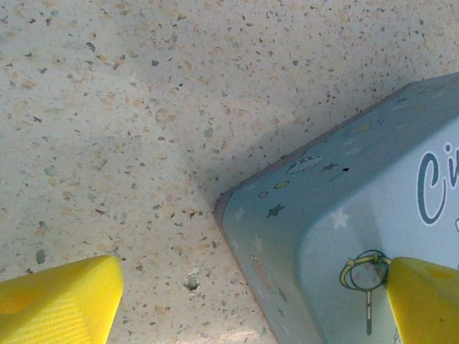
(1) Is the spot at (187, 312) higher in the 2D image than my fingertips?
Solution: No
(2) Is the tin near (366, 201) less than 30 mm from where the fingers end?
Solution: No
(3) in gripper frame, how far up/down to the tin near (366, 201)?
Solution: Up 22 mm
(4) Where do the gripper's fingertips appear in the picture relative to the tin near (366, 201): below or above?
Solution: Below
